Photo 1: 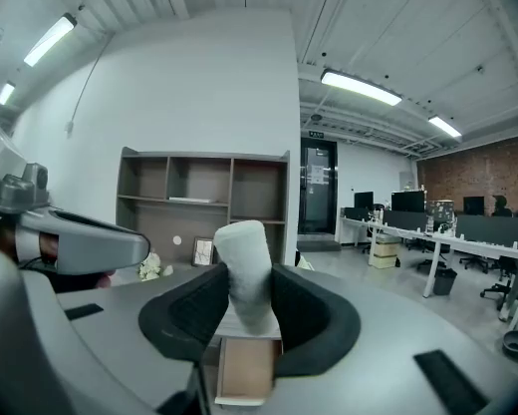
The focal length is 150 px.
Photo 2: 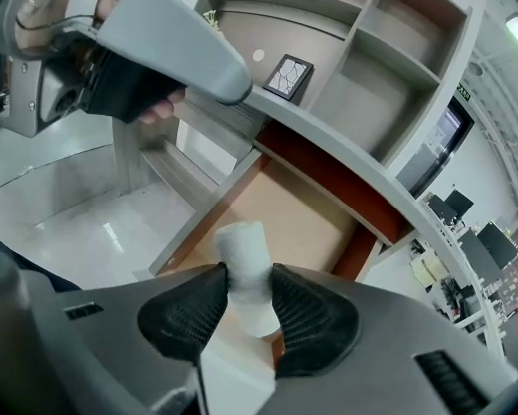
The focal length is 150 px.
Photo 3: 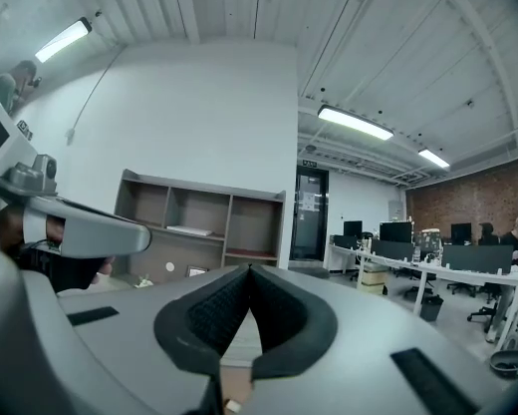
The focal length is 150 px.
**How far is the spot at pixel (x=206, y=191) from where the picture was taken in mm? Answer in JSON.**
{"answer_mm": 709}

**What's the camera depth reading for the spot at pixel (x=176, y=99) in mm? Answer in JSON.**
{"answer_mm": 810}

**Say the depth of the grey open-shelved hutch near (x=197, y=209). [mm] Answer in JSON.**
{"answer_mm": 800}

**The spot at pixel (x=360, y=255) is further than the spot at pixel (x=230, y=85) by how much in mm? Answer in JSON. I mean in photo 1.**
{"answer_mm": 2345}

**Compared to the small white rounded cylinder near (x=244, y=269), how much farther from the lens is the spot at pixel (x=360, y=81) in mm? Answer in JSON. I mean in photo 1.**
{"answer_mm": 1088}

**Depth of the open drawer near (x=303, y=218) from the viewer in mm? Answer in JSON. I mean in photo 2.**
{"answer_mm": 217}

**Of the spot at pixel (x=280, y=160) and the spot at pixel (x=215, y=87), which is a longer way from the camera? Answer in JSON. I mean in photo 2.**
{"answer": "spot at pixel (x=280, y=160)"}

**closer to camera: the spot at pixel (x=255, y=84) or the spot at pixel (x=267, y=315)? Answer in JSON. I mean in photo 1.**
{"answer": "spot at pixel (x=267, y=315)"}

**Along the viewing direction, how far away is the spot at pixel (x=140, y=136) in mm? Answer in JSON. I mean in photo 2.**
{"answer_mm": 530}

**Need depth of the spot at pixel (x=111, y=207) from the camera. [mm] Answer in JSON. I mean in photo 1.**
{"answer_mm": 714}

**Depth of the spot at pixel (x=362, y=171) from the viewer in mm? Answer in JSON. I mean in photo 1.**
{"answer_mm": 3542}

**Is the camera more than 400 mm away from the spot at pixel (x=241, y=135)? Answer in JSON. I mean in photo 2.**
{"answer": false}

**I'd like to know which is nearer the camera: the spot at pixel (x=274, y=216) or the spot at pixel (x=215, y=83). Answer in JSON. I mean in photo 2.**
{"answer": "spot at pixel (x=215, y=83)"}

